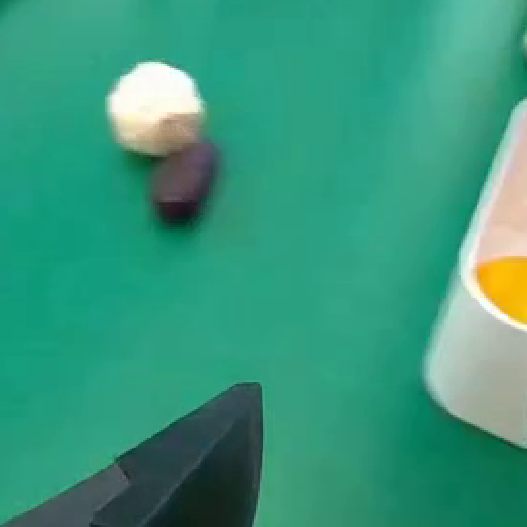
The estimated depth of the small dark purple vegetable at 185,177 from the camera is 30.0 centimeters.
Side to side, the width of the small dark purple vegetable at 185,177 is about 2.7 centimeters.
